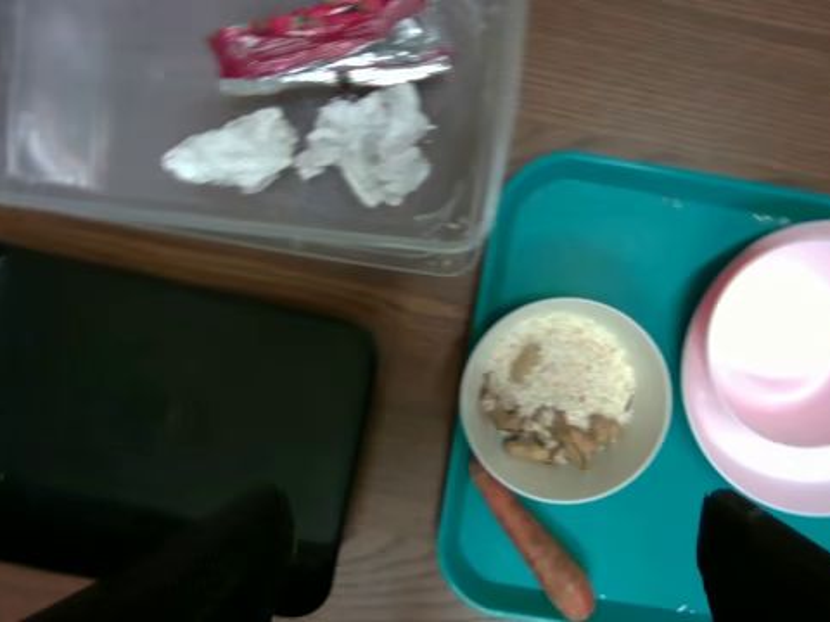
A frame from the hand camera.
Can you estimate how wide the bowl near column 555, row 484 actually is in cm?
12.1 centimeters
How far apart are the teal tray near column 621, row 232 and the red-and-silver wrapper near column 344, row 42 in real space, point to point in cm?
19.7 centimeters
Estimate the distance from the camera to the black tray near column 147, row 396. [cm]
36.2 centimeters
What's the camera's distance to the teal tray near column 621, row 232 in cm?
36.0 centimeters
